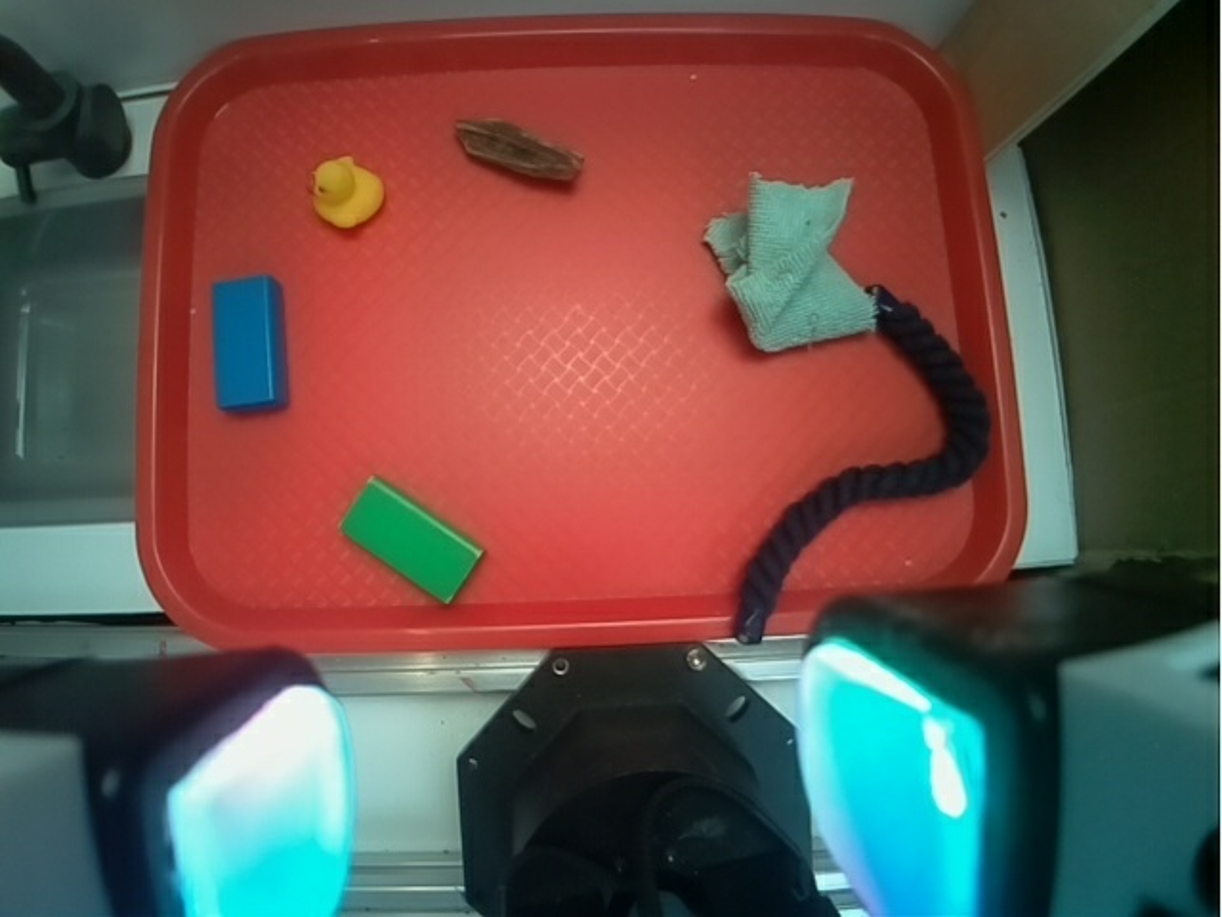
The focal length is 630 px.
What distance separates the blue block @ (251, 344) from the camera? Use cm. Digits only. 29.3
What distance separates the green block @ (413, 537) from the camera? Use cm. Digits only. 28.9
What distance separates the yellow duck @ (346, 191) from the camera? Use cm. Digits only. 29.6
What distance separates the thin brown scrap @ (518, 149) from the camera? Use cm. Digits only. 30.8
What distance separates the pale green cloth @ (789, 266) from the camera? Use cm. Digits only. 28.8
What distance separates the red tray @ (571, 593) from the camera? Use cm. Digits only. 29.7
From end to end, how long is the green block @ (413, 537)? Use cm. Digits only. 6.4
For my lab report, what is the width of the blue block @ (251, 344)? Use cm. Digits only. 3.3
